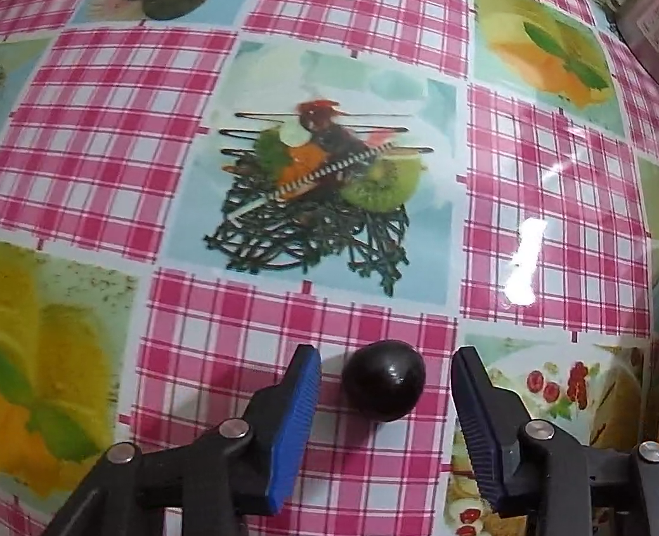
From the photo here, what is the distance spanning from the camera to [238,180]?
6.09 inches

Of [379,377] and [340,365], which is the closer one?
[379,377]

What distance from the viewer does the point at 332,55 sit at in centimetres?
17.2

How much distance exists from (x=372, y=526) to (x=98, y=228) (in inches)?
6.36

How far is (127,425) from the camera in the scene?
12.8 centimetres

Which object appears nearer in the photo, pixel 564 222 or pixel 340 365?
pixel 340 365

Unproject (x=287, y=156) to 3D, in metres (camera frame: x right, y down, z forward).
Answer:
(-0.018, -0.046, 0.159)

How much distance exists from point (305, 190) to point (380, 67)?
7.8 centimetres

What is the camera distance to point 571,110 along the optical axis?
0.602 ft

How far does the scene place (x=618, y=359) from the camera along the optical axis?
0.497 ft

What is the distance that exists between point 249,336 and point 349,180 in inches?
2.92

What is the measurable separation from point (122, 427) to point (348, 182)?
0.135 metres

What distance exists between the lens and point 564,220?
6.50 inches

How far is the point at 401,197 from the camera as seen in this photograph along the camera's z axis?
0.521ft

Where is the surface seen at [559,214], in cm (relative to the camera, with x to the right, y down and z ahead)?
(11.1, -2.5, 16.5)

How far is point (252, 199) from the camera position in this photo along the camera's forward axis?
0.503 feet

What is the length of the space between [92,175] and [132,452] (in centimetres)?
12.9

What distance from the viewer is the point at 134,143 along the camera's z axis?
15.3 cm

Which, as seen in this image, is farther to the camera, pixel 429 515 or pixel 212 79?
pixel 212 79

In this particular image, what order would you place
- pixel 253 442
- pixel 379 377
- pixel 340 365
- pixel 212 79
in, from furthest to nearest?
pixel 212 79
pixel 340 365
pixel 379 377
pixel 253 442

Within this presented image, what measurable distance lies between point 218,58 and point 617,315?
23.8 cm

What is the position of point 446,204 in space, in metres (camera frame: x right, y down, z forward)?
(0.050, -0.027, 0.160)

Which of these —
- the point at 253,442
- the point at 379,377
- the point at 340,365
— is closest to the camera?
the point at 253,442
